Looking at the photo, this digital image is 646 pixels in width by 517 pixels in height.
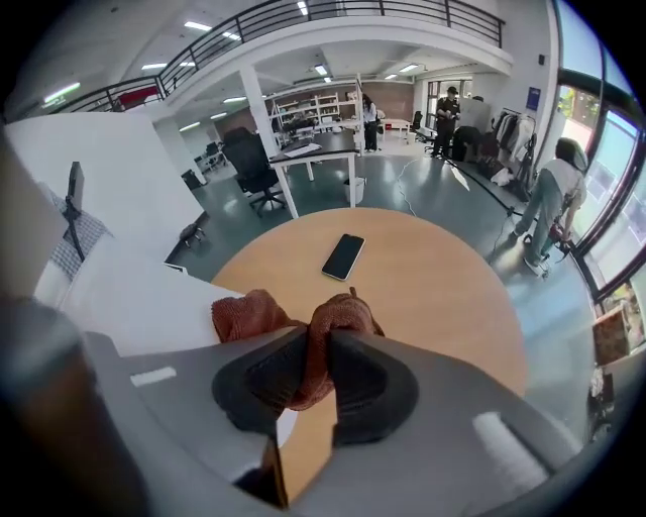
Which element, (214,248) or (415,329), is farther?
(214,248)

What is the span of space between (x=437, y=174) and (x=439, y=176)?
0.09 meters

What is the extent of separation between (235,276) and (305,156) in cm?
118.3

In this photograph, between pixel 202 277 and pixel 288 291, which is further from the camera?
pixel 202 277

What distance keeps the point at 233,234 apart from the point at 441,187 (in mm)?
3171

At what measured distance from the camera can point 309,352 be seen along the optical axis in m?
0.10

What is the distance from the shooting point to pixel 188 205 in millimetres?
2147

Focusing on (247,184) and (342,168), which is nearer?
(247,184)

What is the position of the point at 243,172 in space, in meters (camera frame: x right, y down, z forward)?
(-1.032, -1.082, 1.750)

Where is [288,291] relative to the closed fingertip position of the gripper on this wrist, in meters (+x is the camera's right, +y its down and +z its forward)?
(-0.083, 0.049, 0.292)

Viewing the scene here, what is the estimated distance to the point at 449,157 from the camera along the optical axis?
2.36m

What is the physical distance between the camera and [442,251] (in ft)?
1.28

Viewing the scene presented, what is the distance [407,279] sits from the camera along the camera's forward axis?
1.180 feet

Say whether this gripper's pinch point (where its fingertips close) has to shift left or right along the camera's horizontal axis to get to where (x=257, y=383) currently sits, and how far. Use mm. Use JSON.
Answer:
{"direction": "left", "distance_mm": 23}

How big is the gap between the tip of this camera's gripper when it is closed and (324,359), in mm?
28

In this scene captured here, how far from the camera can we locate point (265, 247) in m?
0.52

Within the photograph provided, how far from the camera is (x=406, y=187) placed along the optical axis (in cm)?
196.9

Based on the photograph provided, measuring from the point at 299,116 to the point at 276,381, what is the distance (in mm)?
3935

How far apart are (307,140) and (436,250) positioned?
1.79 metres

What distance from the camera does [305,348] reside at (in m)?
0.10

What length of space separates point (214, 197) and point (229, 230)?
1.72 metres

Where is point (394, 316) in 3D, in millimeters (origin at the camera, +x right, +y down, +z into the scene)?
(164, 142, 310)

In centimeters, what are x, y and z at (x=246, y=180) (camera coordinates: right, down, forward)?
(-99.8, -98.0, 179.8)

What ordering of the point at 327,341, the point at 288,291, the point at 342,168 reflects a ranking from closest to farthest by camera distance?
the point at 327,341 → the point at 288,291 → the point at 342,168

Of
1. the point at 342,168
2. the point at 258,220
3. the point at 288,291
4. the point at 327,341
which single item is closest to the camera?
the point at 327,341

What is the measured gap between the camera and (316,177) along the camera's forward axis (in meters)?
2.50

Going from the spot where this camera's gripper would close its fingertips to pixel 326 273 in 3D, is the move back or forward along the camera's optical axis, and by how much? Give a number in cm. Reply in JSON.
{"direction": "forward", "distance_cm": 30.0}
